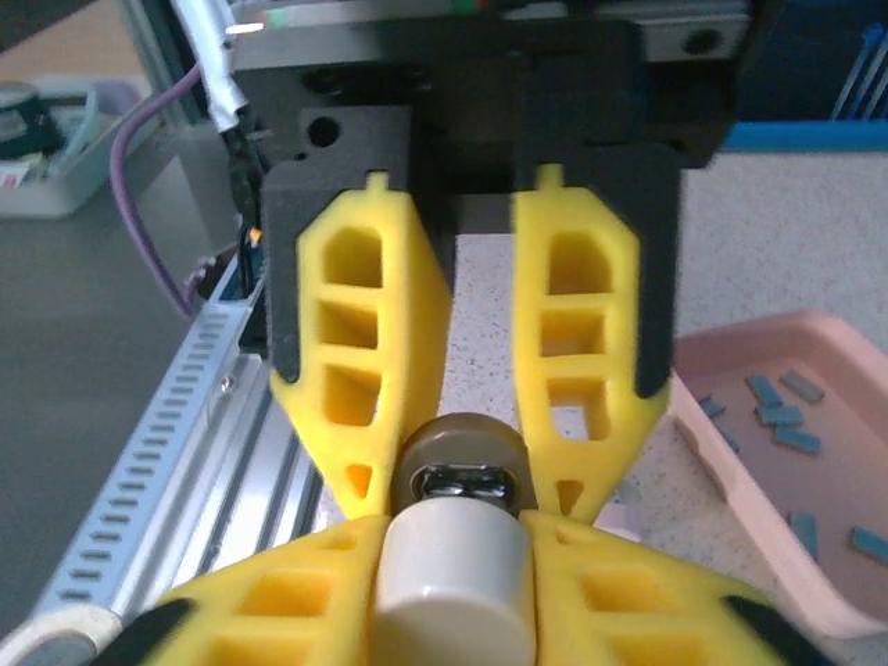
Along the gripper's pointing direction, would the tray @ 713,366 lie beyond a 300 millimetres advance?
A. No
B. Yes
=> A. No
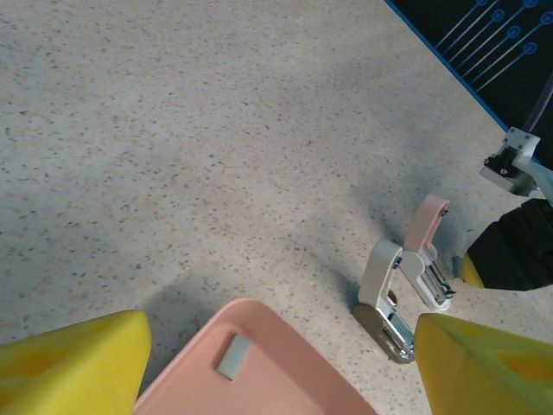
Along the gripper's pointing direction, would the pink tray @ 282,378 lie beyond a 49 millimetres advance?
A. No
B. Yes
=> B. Yes
